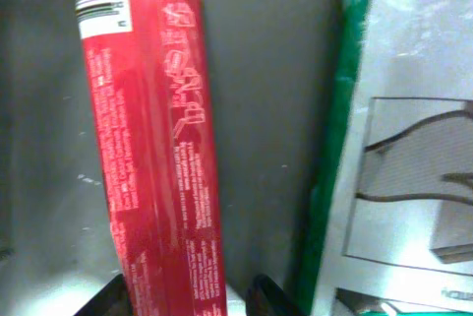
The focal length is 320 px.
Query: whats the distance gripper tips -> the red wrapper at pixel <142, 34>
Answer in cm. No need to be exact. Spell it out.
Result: seven centimetres
